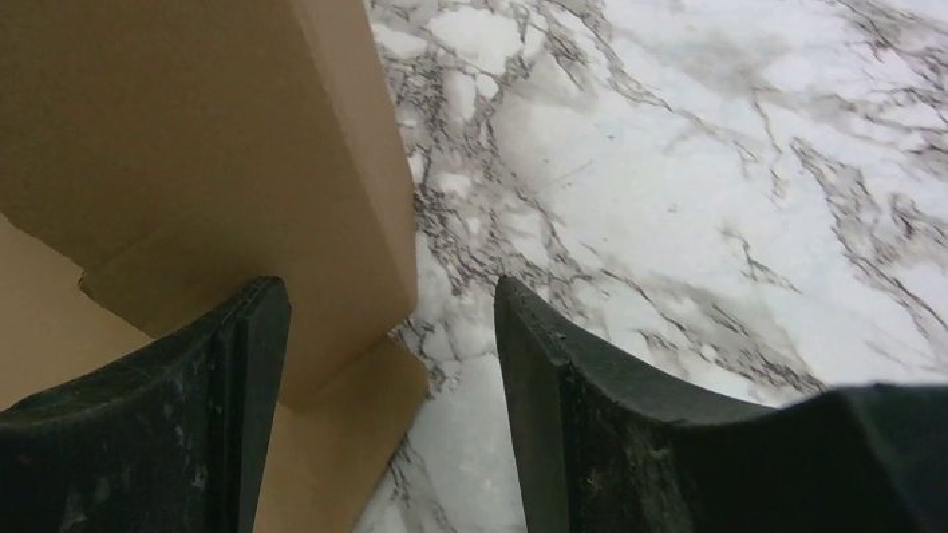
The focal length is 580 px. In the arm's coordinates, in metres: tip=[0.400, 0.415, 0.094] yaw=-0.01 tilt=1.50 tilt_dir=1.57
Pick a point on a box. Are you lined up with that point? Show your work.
Box: at (111, 87)
Going straight down, the gripper lands at: (418, 387)
Error right in the picture ~ -0.035 m
Error up in the picture ~ 0.000 m
Picture right, in the arm's axes = (cos(yaw), sin(yaw)) = (cos(-0.01), sin(-0.01)) = (1.000, -0.010)
Picture up, in the arm's axes = (-sin(yaw), cos(yaw)) = (0.010, 1.000)
Move = error right * picture right + error up * picture up = -0.035 * (1.000, -0.010) + 0.000 * (0.010, 1.000) = (-0.035, 0.000) m
New position = tip + move = (0.400, 0.415) + (-0.035, 0.000) = (0.365, 0.415) m
Distance to move = sqrt((-0.035)**2 + 0.000**2) = 0.035 m
Lined up (within 0.02 m)? 0.035 >= 0.02, so no
